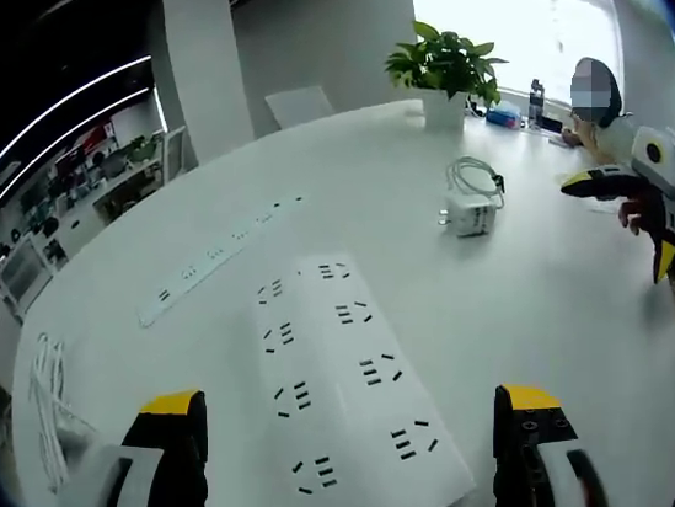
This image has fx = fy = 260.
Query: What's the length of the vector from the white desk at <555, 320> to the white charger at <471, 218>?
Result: 13.5cm
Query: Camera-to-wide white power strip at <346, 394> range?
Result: 12.3cm
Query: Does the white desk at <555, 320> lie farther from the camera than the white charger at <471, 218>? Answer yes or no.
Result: no
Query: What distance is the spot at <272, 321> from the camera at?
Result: 17.2cm
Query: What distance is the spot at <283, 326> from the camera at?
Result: 16.6cm
